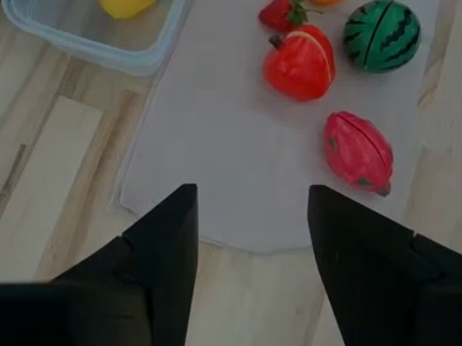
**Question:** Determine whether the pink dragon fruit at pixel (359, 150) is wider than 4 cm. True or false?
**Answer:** true

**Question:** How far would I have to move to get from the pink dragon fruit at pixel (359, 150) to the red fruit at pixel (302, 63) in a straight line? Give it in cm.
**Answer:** Roughly 8.3 cm in a straight line.

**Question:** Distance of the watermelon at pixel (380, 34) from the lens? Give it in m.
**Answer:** 0.322 m, roughly.

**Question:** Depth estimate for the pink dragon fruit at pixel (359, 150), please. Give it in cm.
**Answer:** I'd estimate 31.9 cm.

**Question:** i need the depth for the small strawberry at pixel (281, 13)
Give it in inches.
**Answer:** Approximately 14.0 in.

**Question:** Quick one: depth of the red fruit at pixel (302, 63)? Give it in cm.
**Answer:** Roughly 32.4 cm.

